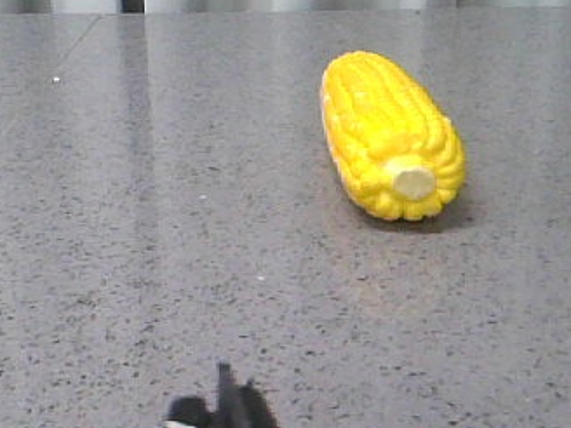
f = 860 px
The photo places the corn at (392, 136) at a depth of 351 mm.
The photo places point (309, 334) at a depth of 293 mm.
The photo places point (305, 374) at a depth of 273 mm.
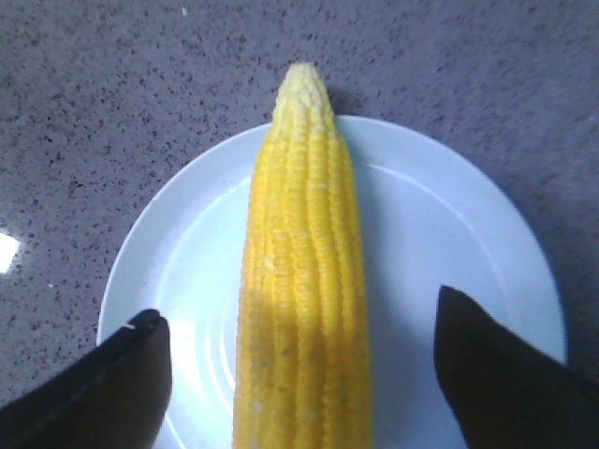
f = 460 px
The photo places the plate at (440, 215) at a depth of 196 mm.
The photo places the corn at (304, 282) at a depth of 158 mm.
The photo places point (598, 218) at a depth of 192 mm.
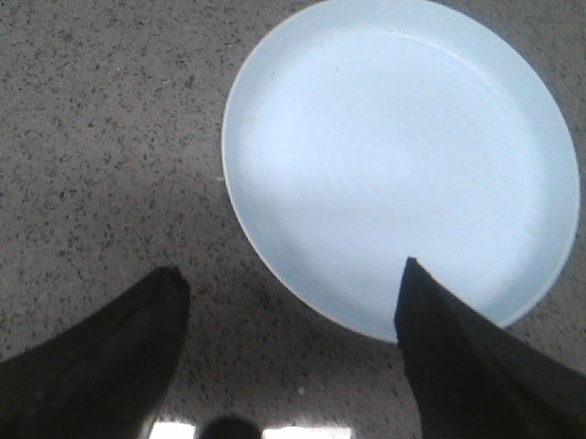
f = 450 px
The photo places point (8, 231) at a depth of 216 mm.
The photo places the plate at (403, 155) at a depth of 253 mm.
The photo places point (309, 98) at a depth of 255 mm.
